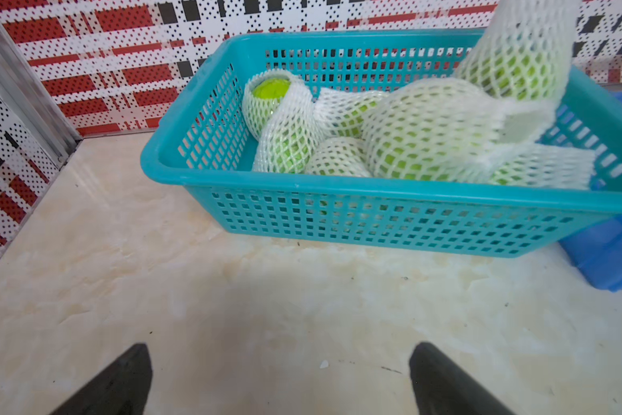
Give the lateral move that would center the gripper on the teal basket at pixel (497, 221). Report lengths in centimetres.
Right: 15.2 centimetres.
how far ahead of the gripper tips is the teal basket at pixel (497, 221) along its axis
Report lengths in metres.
0.101 metres.
